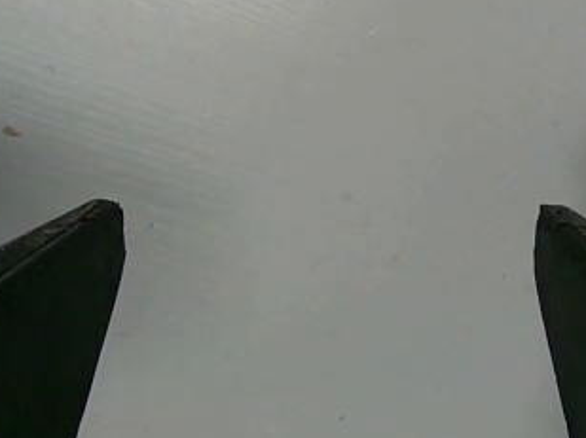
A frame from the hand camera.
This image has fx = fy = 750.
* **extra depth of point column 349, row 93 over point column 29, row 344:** 9.5 inches
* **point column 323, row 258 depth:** 15.0 inches
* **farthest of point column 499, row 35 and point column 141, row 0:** Point column 499, row 35
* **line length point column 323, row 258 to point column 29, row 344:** 10.7 inches
